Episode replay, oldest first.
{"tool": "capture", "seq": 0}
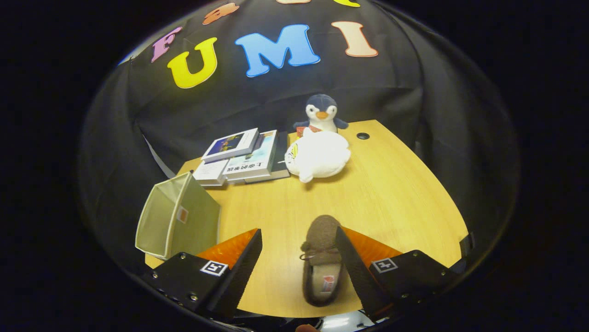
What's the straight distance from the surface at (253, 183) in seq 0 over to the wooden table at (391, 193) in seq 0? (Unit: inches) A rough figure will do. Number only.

17

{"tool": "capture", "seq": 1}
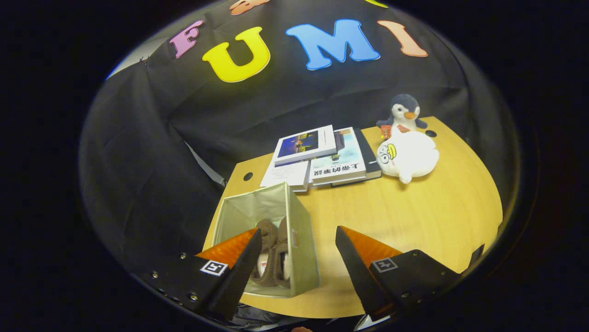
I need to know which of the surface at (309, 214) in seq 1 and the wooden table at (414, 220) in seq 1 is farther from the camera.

surface at (309, 214) in seq 1

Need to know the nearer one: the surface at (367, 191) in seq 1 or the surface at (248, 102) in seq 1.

surface at (367, 191) in seq 1

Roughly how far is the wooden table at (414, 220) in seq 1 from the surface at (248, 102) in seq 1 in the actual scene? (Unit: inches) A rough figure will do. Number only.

34

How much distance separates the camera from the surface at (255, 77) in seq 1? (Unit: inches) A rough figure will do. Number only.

22

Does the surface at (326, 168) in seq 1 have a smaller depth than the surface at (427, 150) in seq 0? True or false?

True

